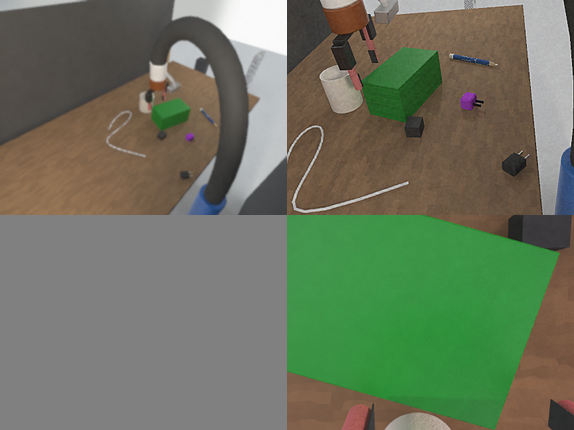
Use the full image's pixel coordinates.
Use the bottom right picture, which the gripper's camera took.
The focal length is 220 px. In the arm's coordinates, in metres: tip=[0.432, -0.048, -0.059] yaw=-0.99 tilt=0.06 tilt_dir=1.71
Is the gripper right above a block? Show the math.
Block: pixel (542, 226)
Spot straight below the gripper: (459, 408)
Gap right in the picture ≈ 0.069 m
Gap up in the picture ≈ 0.105 m
Picture right, in the arm's axes = (cos(yaw), sin(yaw)) = (cos(-0.99), sin(-0.99)) = (0.549, -0.836)
Picture up, in the arm's axes = (-sin(yaw), cos(yaw)) = (0.836, 0.549)
Move = gap right × picture right + gap up × picture up = 0.069 × (0.549, -0.836) + 0.105 × (0.836, 0.549) = (0.126, 0.000) m
Goal = tip + move = (0.432, -0.048) + (0.126, 0.000) = (0.558, -0.048) m
Length of the move = √(0.126² + 0.000²) = 0.126 m
Lined up (within 0.02 m)? 0.126 ≥ 0.02, so no
